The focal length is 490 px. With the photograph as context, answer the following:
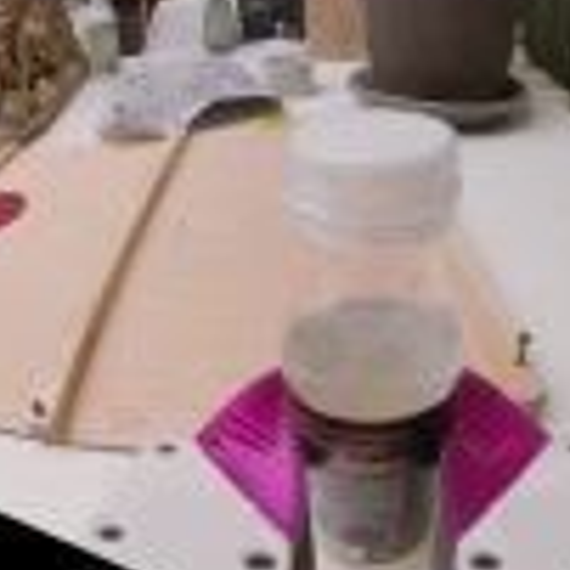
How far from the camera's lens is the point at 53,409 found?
25.8 centimetres

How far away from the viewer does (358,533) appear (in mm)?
147

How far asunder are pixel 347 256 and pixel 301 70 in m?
0.687

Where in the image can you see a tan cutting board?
[93, 256]

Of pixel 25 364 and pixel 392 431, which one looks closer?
pixel 392 431

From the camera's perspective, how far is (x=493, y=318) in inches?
11.26

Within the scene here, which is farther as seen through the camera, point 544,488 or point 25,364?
point 25,364

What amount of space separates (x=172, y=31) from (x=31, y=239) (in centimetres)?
160.3

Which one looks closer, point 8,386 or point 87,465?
point 87,465

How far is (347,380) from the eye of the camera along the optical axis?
105mm

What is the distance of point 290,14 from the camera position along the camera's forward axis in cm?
212.4

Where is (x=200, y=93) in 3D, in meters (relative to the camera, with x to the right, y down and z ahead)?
(-0.144, -0.298, 0.741)

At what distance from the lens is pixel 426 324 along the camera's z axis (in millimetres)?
103

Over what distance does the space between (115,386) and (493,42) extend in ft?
1.856

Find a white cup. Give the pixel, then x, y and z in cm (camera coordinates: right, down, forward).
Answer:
[290, 76], at (0.2, -31.4, 70.3)

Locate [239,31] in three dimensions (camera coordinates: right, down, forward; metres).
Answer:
(-0.122, -0.568, 1.020)

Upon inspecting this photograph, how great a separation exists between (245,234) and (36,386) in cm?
22.2

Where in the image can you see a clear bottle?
[375,313]

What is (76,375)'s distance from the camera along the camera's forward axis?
0.291m

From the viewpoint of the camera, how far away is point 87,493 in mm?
233
